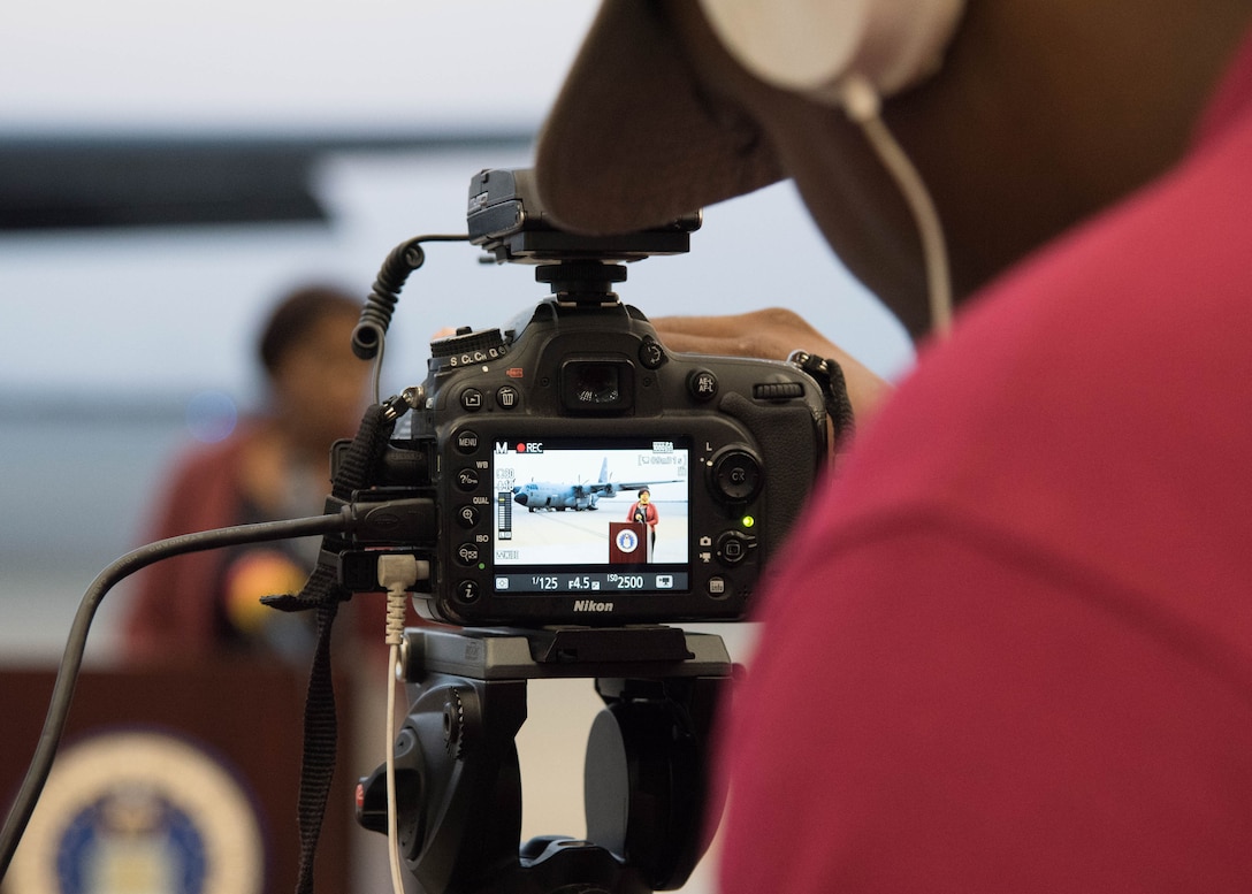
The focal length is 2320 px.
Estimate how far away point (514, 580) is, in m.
0.809
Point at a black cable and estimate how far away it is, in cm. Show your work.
Pixel: (391, 292)
Edge pixels: (355, 353), (425, 236)
Size in the image = √((425 - 355)² + (353 - 236)²) = 136 px
Real size ≈ 5.0 cm
Distance from the camera = focal length · real size / size in the image = 2320 · 5.0 / 136 = 85.3 cm
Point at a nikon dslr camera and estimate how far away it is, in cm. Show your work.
Pixel: (597, 444)
Edge pixels: (470, 189), (725, 618)
Size in the image = √((725 - 470)² + (618 - 189)²) = 499 px
Real size ≈ 17.8 cm
Distance from the camera = focal length · real size / size in the image = 2320 · 17.8 / 499 = 82.8 cm
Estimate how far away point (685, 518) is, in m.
0.832
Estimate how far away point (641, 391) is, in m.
0.838
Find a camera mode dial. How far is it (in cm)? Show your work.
Pixel: (467, 349)
Edge pixels: (430, 354), (506, 342)
Size in the image = √((506 - 430)² + (354 - 342)²) = 77 px
Real size ≈ 2.7 cm
Distance from the camera = focal length · real size / size in the image = 2320 · 2.7 / 77 = 81.4 cm
